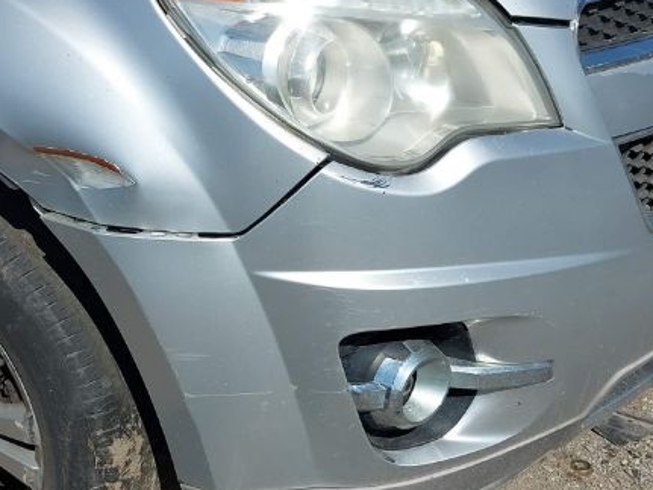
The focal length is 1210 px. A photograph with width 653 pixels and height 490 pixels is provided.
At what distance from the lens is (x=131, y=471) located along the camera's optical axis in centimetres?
206

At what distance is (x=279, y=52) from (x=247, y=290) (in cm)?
36

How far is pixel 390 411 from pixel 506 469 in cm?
29

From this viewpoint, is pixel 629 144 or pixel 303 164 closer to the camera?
pixel 303 164

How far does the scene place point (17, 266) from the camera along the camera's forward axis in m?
1.99

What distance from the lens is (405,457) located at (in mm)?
1983

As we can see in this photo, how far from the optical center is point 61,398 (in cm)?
200

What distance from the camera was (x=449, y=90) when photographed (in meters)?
1.92

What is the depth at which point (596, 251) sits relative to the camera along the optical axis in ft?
6.56

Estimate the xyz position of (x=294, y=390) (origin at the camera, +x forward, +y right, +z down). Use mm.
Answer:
(1860, -49, 225)

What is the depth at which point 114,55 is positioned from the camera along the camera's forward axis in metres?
1.79

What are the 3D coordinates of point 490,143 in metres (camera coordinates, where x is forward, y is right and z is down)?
(1.90, 0.25, -0.16)

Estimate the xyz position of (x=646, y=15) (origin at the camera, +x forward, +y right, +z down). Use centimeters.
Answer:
(225, 58, -42)

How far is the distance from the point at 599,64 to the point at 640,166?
0.21 meters

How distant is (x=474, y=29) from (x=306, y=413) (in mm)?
663

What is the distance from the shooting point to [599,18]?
2131 millimetres

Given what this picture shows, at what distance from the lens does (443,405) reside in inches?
79.8

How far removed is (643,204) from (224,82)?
81cm

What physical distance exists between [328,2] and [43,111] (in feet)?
1.54
